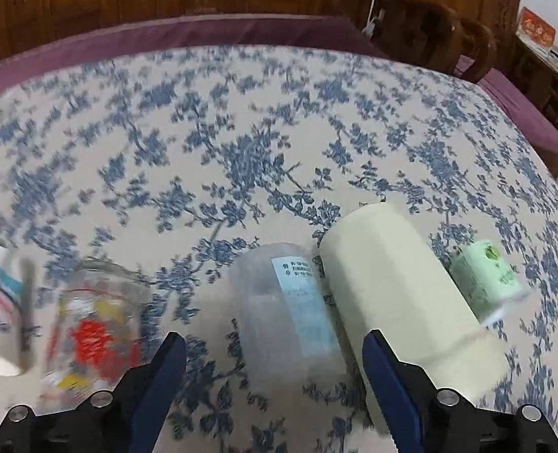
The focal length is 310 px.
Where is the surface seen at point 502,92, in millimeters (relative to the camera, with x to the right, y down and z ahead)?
(809, -512, 844)

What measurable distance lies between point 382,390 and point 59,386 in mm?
151

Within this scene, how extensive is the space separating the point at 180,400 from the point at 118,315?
70mm

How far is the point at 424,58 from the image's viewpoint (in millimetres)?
661

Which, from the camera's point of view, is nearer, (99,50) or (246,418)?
(246,418)

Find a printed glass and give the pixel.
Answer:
(94, 333)

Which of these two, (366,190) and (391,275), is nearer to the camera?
(391,275)

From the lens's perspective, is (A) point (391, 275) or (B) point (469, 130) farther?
(B) point (469, 130)

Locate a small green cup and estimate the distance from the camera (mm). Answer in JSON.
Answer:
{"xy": [487, 279], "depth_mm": 202}

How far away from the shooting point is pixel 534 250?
294mm

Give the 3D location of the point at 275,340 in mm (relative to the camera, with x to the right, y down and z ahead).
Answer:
(-2, 60, 156)

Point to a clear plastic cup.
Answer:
(284, 312)

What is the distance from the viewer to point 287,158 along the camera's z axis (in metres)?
0.310

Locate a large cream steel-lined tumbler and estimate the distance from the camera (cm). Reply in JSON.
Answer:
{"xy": [403, 297], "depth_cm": 15.5}

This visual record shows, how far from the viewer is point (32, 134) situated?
11.85 inches

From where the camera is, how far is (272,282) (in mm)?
173

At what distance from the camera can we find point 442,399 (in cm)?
6.7

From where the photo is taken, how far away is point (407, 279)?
16.0 cm

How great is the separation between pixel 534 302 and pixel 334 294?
0.252 m

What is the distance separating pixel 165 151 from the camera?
29.8 centimetres

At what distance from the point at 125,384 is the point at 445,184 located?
0.359 m
